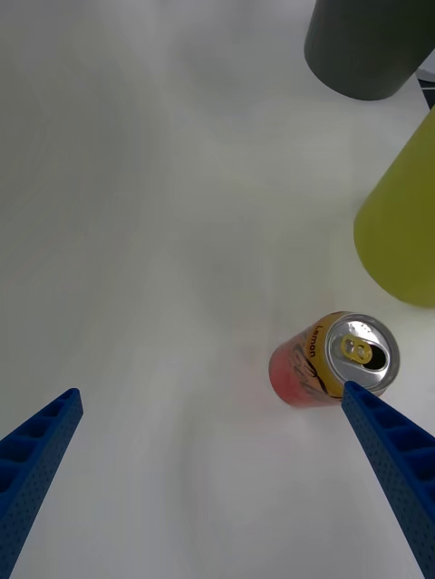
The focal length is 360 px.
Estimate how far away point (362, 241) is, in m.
0.404
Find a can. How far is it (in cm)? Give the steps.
Position in the image: (318, 362)
Edges: (326, 315), (340, 401)
Span in the image = sqrt((340 - 326)^2 + (401 - 315)^2) = 87 px
Physical span: about 5.9 cm
Depth = focal length * physical span / span in the image = 360 * 5.9 / 87 = 24.4 cm
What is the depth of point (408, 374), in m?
0.378
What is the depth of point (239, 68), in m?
0.497
